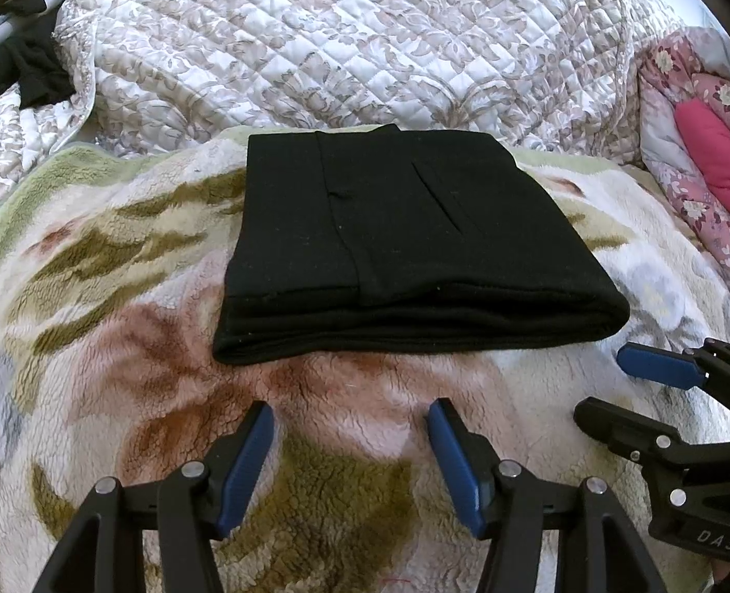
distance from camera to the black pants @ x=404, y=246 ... 0.14 metres.
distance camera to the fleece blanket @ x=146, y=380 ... 0.13 metres.
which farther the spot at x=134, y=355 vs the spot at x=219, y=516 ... The spot at x=134, y=355.
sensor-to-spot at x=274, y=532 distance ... 0.08 metres.
